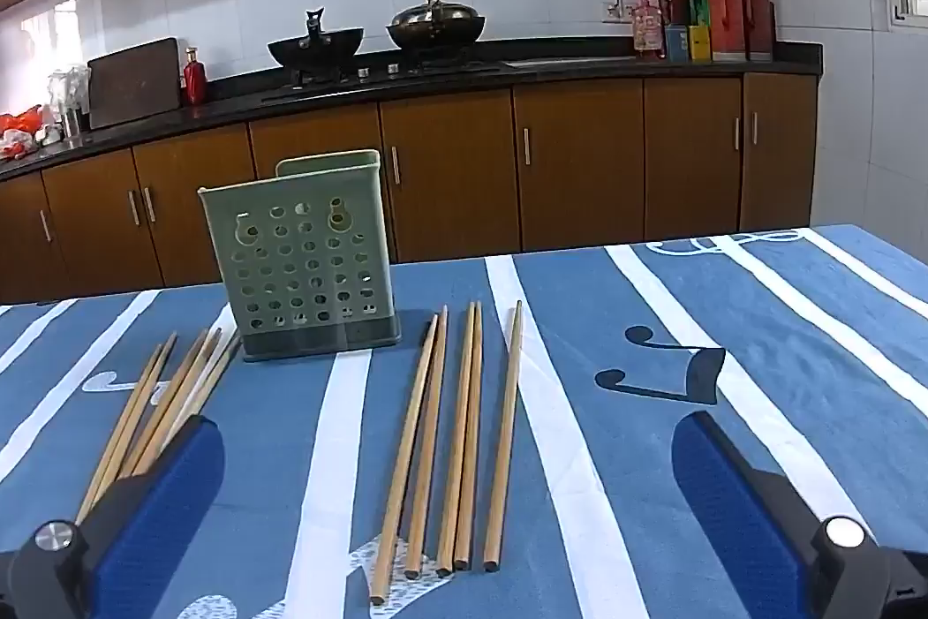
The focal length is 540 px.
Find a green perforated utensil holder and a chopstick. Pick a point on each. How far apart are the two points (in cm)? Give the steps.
Green perforated utensil holder: pixel (302, 250), depth ≈ 38.5 cm
Chopstick: pixel (513, 362), depth ≈ 37.8 cm
Difference across the image ≈ 17.1 cm
Depth difference = 38.5 - 37.8 = 0.7 cm
Total distance = √(difference across the image² + depth difference²) = √(17.1² + 0.7²) = 17.1 cm
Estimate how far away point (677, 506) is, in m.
0.240
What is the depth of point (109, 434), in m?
0.325
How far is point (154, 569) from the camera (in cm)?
7.0
